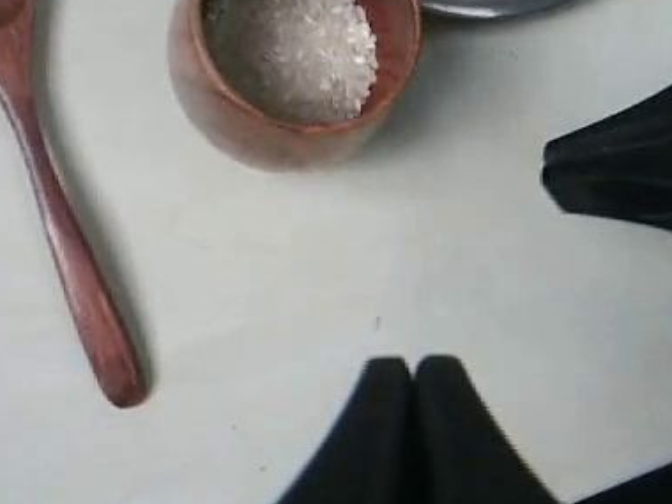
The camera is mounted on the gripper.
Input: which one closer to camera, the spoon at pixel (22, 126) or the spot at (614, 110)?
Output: the spoon at pixel (22, 126)
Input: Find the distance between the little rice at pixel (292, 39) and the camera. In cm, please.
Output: about 28.4cm
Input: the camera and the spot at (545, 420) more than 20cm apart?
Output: yes
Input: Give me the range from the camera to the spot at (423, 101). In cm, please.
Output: about 32.9cm
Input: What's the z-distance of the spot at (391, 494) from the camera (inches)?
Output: about 3.3in
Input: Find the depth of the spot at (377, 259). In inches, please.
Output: about 12.7in
